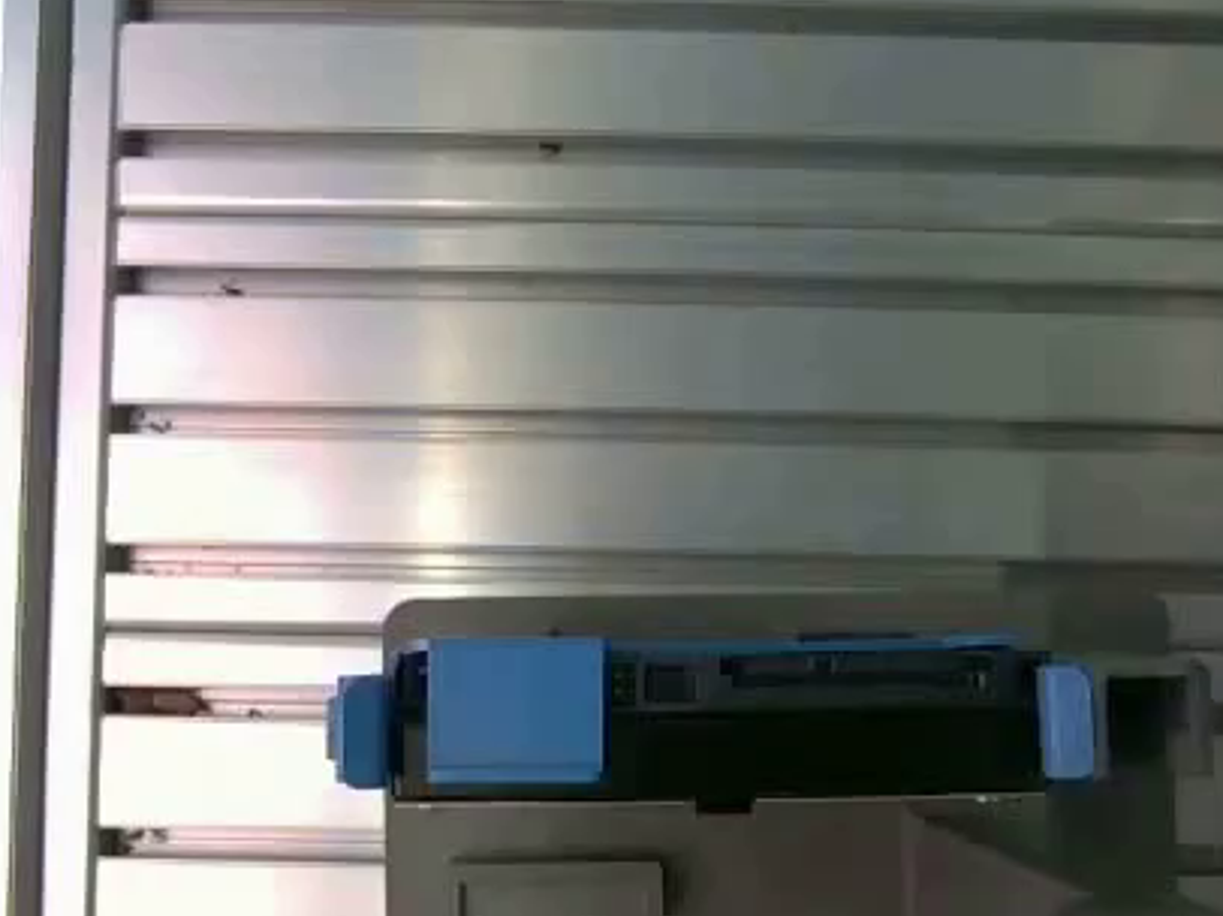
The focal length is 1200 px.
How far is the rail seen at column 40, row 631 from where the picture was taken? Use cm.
34.1
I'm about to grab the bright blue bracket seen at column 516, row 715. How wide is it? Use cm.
2.7
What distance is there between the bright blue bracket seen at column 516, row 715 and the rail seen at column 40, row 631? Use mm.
222
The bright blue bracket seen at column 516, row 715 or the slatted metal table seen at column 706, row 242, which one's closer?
bright blue bracket
